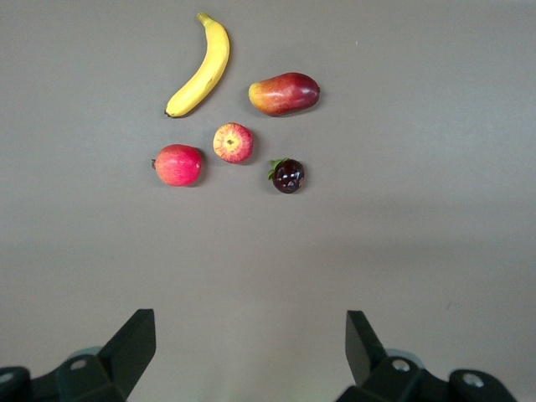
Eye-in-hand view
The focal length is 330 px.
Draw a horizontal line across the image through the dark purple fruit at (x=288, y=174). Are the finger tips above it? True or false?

False.

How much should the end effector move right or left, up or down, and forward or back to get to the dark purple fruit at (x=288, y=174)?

Should be 0.041 m right, 0.079 m up and 0.409 m forward.

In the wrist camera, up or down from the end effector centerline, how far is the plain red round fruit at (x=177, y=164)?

Looks like 0.096 m up.

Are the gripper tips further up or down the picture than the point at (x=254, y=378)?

The gripper tips are further up in the picture.

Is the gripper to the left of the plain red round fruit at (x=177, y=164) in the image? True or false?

false

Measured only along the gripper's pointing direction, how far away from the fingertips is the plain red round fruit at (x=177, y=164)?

Roughly 0.402 m.

